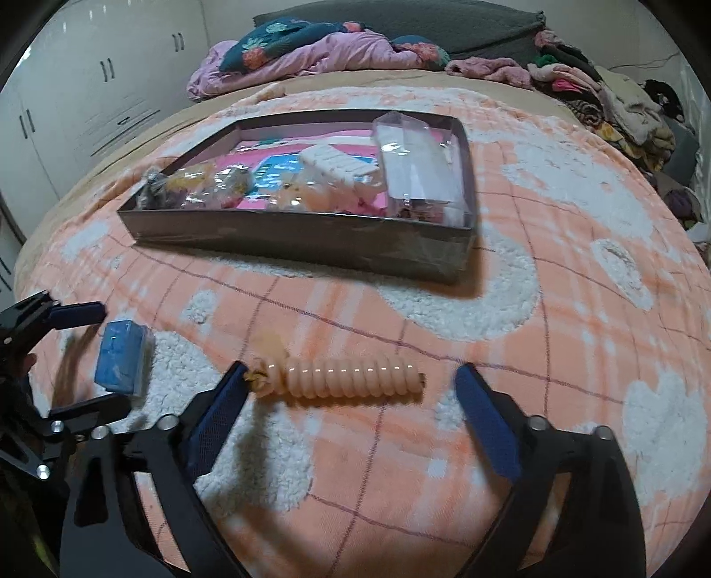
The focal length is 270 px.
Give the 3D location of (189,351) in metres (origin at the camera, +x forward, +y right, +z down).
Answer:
(0.132, -0.092, 0.033)

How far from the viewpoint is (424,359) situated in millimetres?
118

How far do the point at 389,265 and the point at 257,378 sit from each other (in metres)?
0.09

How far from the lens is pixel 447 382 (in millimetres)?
110

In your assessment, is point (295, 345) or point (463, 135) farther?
point (463, 135)

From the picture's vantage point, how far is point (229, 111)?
50.0 cm

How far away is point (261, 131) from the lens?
319mm

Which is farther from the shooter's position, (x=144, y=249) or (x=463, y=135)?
(x=463, y=135)

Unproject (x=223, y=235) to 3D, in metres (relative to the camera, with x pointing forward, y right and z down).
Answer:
(0.163, -0.085, -0.037)

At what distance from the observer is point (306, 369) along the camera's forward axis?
0.359 feet

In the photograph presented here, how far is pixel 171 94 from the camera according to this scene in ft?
5.07

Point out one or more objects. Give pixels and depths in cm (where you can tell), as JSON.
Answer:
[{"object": "shallow dark tray", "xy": [289, 240], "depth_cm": 15.1}, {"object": "blue box", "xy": [122, 360], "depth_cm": 10.8}, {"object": "peach spiral coil band", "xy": [351, 378]}]

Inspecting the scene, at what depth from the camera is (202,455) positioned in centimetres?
6.1

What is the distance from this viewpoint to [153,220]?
0.562 ft

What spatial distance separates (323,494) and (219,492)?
0.05 meters

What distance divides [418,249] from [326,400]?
0.08m

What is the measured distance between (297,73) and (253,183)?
4.477ft

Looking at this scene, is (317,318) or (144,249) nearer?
(317,318)
